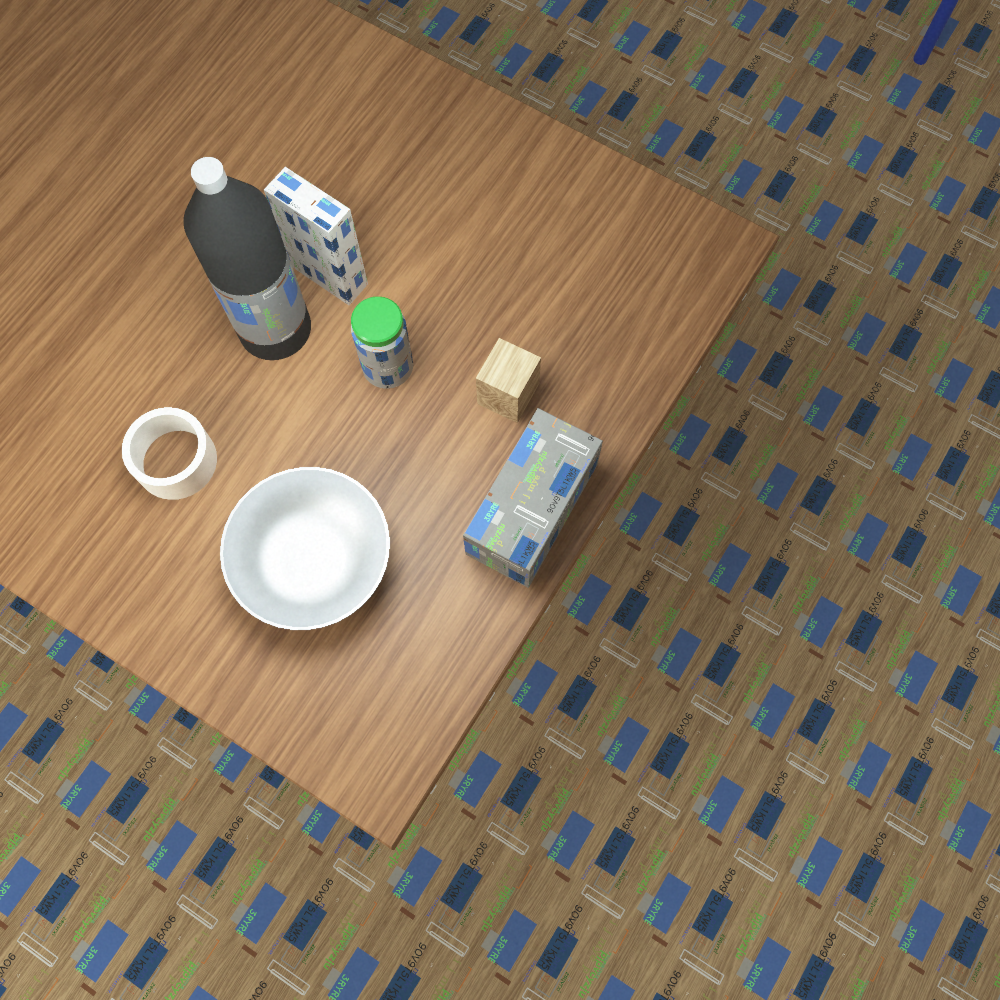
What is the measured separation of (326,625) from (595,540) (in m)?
0.866

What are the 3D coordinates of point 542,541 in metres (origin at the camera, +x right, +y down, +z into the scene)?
(0.045, 0.043, 1.141)

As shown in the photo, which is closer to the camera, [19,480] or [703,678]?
[19,480]

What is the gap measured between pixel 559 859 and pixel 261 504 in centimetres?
87.5

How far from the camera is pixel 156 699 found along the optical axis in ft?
6.045

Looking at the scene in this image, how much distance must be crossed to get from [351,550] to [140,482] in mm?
245

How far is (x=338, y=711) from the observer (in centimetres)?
116.2

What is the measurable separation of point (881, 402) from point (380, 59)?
1.110 metres

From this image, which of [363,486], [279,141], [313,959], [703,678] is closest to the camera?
[363,486]

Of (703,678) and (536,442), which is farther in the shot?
(703,678)

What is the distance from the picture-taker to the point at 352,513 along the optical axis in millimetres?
1215

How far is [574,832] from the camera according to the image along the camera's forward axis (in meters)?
1.770

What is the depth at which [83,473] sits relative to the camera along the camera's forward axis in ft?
4.098

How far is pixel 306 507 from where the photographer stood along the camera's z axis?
1223 millimetres

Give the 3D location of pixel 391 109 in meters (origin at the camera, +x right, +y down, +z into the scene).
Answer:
(-0.140, -0.504, 1.405)

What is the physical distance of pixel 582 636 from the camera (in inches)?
73.71

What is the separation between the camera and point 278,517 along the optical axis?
3.997ft
